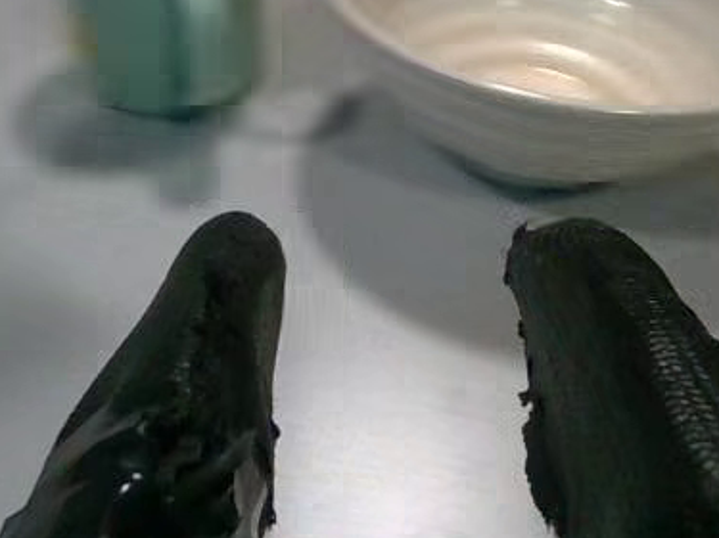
(1) Looking at this photo, is the point at (543,313) or the white bowl near (576,23) farther from where the picture was taken? Tell me briefly.
Solution: Farther: the white bowl near (576,23)
(2) Check: the point at (349,119) nearer than 60 centimeters to camera? Return a boolean.
Solution: True
(3) How far from the camera would you say the point at (104,177) is? Answer in a sentence.
Solution: It's roughly 27.0 centimeters from the lens.
(4) From where this photo was taken, how far away is the point at (447,20)? Tell me briefly.
Solution: Depth: 31.0 centimeters.
